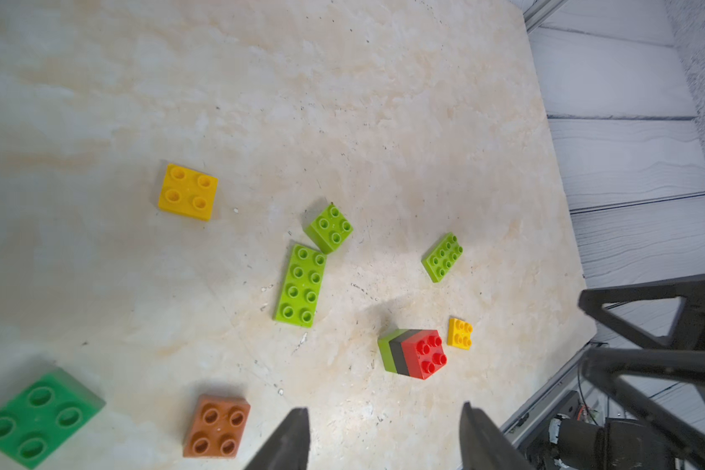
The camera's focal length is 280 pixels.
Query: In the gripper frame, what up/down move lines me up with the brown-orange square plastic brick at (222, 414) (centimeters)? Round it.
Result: down by 8
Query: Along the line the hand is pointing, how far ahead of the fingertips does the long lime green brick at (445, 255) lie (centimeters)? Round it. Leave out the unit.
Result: 25
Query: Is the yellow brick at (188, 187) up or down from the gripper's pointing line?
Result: up
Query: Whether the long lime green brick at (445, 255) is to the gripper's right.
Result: Yes
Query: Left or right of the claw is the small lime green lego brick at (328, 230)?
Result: left
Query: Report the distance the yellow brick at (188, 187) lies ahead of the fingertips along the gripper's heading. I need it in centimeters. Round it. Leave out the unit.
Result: 14
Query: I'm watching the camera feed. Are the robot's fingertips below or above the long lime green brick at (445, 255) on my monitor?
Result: Below
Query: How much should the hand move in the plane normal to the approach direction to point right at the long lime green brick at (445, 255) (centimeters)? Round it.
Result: right by 8; down by 7
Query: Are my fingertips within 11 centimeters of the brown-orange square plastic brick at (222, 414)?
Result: No
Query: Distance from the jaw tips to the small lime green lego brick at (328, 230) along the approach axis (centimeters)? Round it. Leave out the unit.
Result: 18
